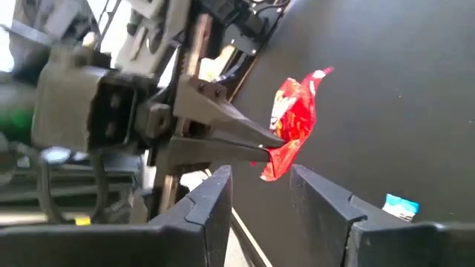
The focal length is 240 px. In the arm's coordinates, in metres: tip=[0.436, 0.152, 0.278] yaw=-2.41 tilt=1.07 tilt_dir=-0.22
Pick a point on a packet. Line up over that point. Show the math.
Packet: pixel (295, 122)
Where the gripper would land: (422, 218)
Gap right in the image ≈ -0.006 m
Gap up in the image ≈ 0.043 m
Image right, in the arm's axes = (cos(yaw), sin(yaw)) = (cos(-2.41), sin(-2.41)) = (-0.744, -0.668)
Image up, in the arm's axes = (-sin(yaw), cos(yaw)) = (0.668, -0.744)
Move = gap right · image right + gap up · image up = -0.006 · (-0.744, -0.668) + 0.043 · (0.668, -0.744) = (0.033, -0.028) m
New position = tip + move = (0.436, 0.152) + (0.033, -0.028) = (0.469, 0.124) m
Length of the move = √(0.033² + (-0.028)²) = 0.043 m
Lined up already (within 0.02 m)? 0.043 ≥ 0.02, so no
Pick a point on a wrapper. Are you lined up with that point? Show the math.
Wrapper: pixel (276, 157)
Where the gripper would land: (422, 218)
Gap right in the image ≈ -0.021 m
Gap up in the image ≈ 0.022 m
Image right, in the arm's axes = (cos(yaw), sin(yaw)) = (cos(-2.41), sin(-2.41)) = (-0.744, -0.668)
Image up, in the arm's axes = (-sin(yaw), cos(yaw)) = (0.668, -0.744)
Move = gap right · image right + gap up · image up = -0.021 · (-0.744, -0.668) + 0.022 · (0.668, -0.744) = (0.030, -0.002) m
New position = tip + move = (0.436, 0.152) + (0.030, -0.002) = (0.466, 0.150) m
Length of the move = √(0.030² + (-0.002)²) = 0.030 m
Lined up (within 0.02 m)? 0.030 ≥ 0.02, so no
